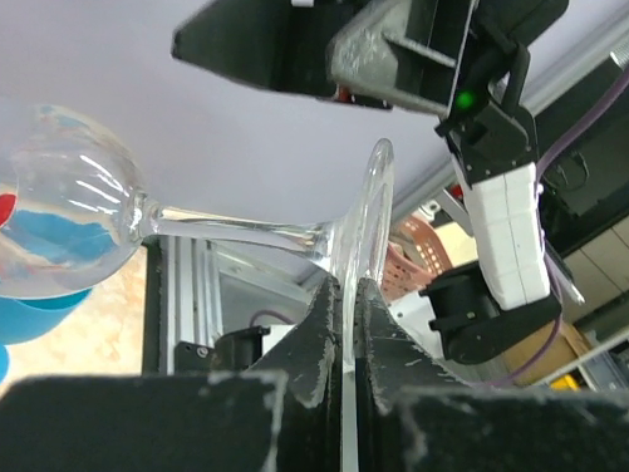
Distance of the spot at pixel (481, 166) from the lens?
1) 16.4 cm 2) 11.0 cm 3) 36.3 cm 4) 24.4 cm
3
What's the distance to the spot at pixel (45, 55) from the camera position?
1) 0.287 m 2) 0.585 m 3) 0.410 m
2
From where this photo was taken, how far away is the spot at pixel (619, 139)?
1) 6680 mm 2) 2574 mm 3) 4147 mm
3
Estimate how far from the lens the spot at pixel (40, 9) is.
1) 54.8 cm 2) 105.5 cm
1
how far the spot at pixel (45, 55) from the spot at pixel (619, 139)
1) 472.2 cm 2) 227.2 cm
1
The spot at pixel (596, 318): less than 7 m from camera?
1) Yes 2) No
1
